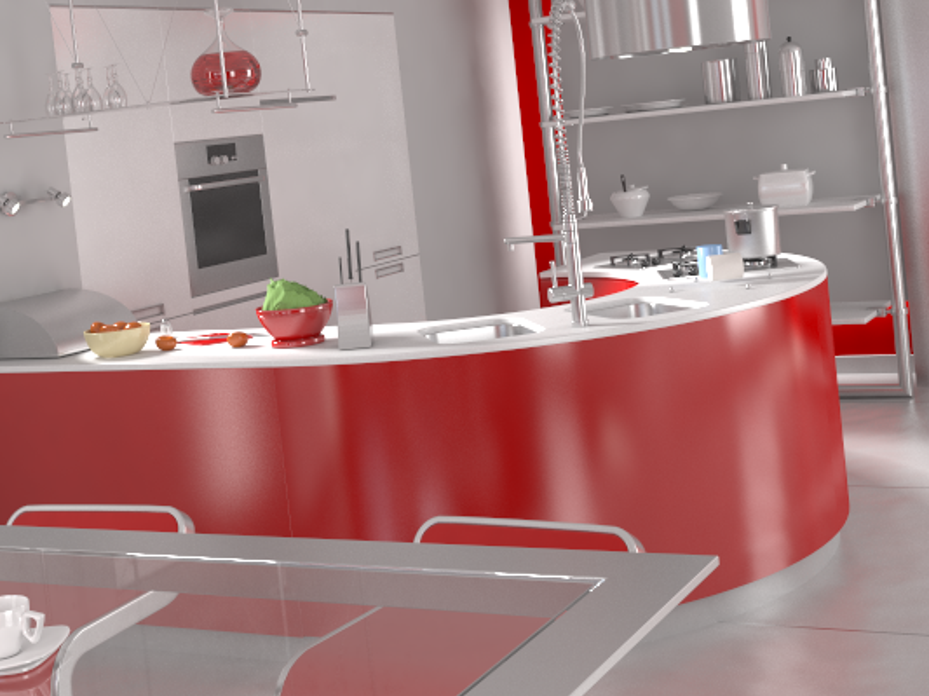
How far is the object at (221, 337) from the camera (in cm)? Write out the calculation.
Opposite edges: (177, 339), (264, 337)
True size ~ 27.5 cm
Apparent size = sqrt((264 - 177)**2 + (339 - 337)**2) = 87 px
Focal length ~ 1550 px
Distance from the camera = focal length * true size / apparent size = 1550 * 27.5 / 87 = 489.9 cm
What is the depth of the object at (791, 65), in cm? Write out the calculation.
Opposite edges: (789, 39), (795, 97)
True size ~ 26.5 cm
Apparent size = sqrt((795 - 789)**2 + (97 - 39)**2) = 58 px
Distance from the camera = focal length * true size / apparent size = 1550 * 26.5 / 58 = 708.2 cm
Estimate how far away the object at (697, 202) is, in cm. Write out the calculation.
Opposite edges: (669, 202), (720, 197)
True size ~ 25.2 cm
Apparent size = sqrt((720 - 669)**2 + (202 - 197)**2) = 51 px
Distance from the camera = focal length * true size / apparent size = 1550 * 25.2 / 51 = 765.9 cm
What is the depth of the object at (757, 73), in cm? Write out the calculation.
Opposite edges: (754, 40), (757, 99)
True size ~ 27.6 cm
Apparent size = sqrt((757 - 754)**2 + (99 - 40)**2) = 59 px
Distance from the camera = focal length * true size / apparent size = 1550 * 27.6 / 59 = 725.1 cm
